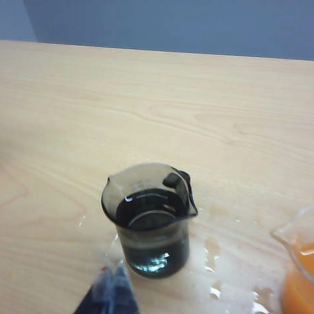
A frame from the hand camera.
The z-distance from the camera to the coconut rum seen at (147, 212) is 21.9 cm.
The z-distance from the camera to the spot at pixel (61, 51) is 61.4 cm.
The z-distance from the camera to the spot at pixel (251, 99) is 38.5 cm.
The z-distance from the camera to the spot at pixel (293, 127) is 33.0 cm.
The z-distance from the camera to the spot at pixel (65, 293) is 20.8 cm.
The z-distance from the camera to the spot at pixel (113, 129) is 36.5 cm.
